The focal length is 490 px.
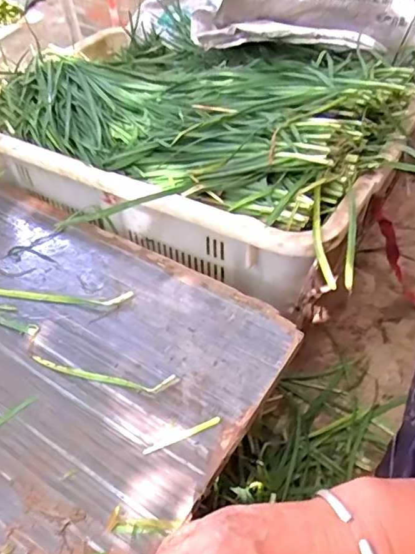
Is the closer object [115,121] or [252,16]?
[115,121]

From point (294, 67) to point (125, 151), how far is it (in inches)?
12.27

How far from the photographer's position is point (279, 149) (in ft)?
2.042

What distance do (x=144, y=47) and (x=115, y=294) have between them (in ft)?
2.076

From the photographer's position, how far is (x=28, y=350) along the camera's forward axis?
580 mm

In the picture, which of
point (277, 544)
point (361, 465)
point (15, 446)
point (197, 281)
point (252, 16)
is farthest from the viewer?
point (252, 16)

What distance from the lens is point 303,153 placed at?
24.10 inches

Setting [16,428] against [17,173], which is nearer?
[16,428]

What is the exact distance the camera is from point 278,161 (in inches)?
24.40

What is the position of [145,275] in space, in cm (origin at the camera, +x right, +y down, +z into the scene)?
(-8.4, -0.2, 65.8)

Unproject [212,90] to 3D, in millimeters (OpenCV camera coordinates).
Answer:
(7, -290, 764)

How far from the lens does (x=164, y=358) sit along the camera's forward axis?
0.569 metres

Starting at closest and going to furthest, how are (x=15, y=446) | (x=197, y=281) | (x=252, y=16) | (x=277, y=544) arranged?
(x=277, y=544), (x=15, y=446), (x=197, y=281), (x=252, y=16)

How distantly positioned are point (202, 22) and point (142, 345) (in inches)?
25.33

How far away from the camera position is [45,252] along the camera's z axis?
70.1 cm

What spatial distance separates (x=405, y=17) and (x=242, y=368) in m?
0.649

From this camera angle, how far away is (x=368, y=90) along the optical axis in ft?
2.179

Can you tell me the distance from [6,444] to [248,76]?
2.034ft

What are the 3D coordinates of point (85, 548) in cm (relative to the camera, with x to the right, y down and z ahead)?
(-10.7, 23.9, 42.7)

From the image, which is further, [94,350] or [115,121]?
[115,121]

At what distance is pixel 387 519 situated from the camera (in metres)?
0.247

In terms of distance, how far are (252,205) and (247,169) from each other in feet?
0.168

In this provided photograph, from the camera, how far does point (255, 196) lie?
0.623 m
